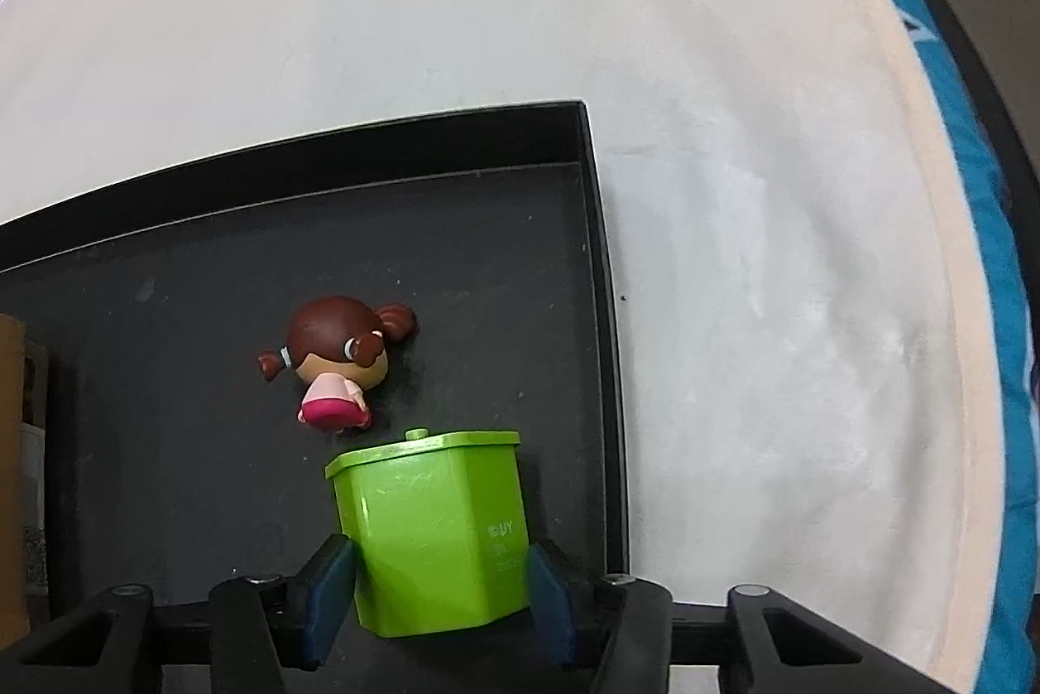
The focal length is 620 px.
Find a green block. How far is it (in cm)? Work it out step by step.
Pixel: (433, 508)
Edges: (419, 429), (444, 630)
Span in the image = √((444 - 419)² + (630 - 429)²) = 203 px
Physical span ≈ 4.6 cm
Distance from the camera = focal length · physical span / span in the image = 620 · 4.6 / 203 = 14.0 cm
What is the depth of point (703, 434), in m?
0.190
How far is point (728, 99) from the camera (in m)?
0.214
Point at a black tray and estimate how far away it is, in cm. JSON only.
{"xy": [185, 479], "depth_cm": 22.3}
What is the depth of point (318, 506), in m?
0.208
